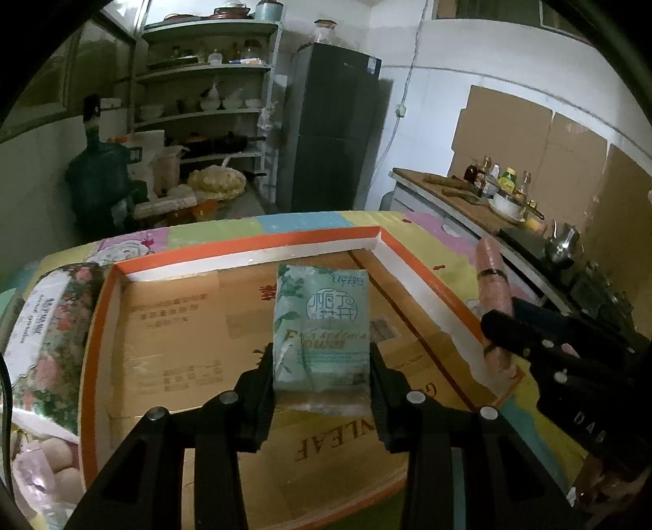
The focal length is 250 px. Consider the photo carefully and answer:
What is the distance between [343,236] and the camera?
0.894ft

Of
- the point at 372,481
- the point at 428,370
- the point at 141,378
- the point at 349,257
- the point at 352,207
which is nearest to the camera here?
the point at 372,481

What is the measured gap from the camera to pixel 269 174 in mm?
1949

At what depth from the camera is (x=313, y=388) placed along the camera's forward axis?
0.292 ft

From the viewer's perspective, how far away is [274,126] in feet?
5.532

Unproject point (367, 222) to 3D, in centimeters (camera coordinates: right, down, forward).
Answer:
(6.8, -9.6, 37.6)

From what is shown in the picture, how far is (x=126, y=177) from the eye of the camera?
0.619 m

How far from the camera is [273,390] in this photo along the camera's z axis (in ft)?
0.294

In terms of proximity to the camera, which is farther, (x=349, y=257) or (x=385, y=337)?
(x=349, y=257)

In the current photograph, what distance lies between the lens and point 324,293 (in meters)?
0.119

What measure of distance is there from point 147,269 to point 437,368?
0.270 meters

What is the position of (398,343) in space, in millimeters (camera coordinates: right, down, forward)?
(60, 48, 194)

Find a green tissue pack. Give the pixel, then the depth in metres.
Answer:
(322,330), 0.104 metres

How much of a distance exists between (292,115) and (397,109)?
79.3 cm

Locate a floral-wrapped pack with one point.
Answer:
[53, 326]

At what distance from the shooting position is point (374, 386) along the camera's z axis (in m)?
0.090

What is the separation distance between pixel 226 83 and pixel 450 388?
212.5cm

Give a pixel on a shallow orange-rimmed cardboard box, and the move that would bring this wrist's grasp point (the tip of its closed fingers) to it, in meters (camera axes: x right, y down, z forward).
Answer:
(432, 281), offset (0.108, -0.037, 0.101)

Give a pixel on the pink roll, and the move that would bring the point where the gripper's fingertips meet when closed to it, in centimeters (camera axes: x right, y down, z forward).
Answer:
(493, 281), offset (10.9, -3.6, 0.4)

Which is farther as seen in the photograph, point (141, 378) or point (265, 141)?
point (265, 141)

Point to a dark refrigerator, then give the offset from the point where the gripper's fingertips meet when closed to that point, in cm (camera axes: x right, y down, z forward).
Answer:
(334,126), offset (7.7, -116.6, 141.4)

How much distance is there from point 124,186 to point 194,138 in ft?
3.515
